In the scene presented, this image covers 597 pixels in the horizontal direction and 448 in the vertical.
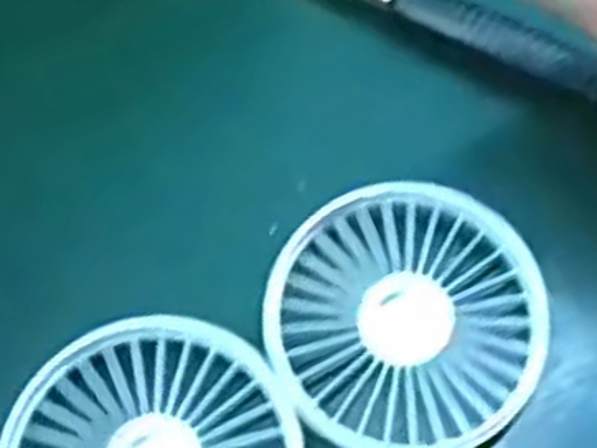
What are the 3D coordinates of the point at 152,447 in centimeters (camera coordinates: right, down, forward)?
(-4.4, 6.8, 34.7)

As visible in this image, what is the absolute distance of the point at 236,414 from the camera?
0.355 metres

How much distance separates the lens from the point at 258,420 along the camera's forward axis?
354 millimetres

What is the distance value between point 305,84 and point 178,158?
6.3cm

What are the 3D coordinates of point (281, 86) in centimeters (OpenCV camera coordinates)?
(-0.7, -5.6, 44.7)

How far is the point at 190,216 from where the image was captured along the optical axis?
1.545ft

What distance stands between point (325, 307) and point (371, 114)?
0.340ft

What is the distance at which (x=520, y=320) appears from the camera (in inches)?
14.20

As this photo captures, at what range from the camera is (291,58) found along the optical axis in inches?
17.39

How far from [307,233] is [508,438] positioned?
92 millimetres

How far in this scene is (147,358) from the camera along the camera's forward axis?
14.30 inches

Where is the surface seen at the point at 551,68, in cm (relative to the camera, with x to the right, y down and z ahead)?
(9.0, -5.6, 39.0)

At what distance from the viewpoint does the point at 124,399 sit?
1.174ft

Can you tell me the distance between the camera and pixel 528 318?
361 millimetres

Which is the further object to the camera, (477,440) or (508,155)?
(508,155)

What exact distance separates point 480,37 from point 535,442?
0.145 meters

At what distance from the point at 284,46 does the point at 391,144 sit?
0.058 meters

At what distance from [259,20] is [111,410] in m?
0.167

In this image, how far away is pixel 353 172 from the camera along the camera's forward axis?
0.449m
